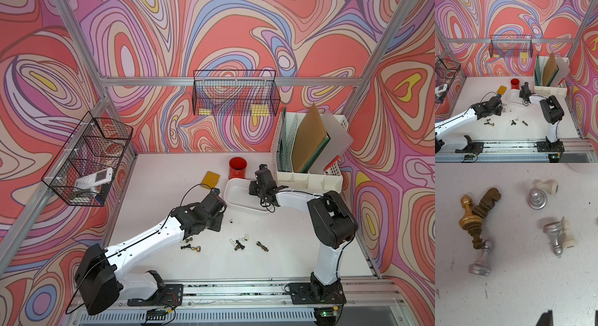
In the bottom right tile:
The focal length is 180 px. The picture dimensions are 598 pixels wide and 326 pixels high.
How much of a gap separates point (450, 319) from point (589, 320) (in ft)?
0.551

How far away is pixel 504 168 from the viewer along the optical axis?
246 millimetres

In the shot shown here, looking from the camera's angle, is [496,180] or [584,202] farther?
[496,180]

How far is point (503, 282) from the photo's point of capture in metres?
0.244

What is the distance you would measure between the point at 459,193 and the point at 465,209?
27 millimetres

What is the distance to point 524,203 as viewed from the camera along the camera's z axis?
9.45 inches

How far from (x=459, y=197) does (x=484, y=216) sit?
0.151ft

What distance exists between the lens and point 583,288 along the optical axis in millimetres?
222

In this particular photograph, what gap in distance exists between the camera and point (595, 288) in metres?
0.218

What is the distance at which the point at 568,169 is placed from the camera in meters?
0.227

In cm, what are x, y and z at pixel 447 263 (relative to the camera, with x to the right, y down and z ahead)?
(-7.9, 2.0, 25.9)

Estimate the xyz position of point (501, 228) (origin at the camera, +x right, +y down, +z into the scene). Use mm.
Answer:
(-16, -20, 246)

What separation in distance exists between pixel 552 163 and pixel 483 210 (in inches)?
4.15

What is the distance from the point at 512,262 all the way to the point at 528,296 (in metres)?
0.044

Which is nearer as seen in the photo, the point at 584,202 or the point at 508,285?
the point at 584,202

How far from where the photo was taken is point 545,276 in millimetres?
233

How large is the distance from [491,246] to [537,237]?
57mm

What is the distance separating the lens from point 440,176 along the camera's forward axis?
264mm

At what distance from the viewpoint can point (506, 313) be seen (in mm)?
242

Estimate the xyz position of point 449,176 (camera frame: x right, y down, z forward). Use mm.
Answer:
(-83, -85, 261)

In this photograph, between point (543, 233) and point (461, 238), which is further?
point (461, 238)
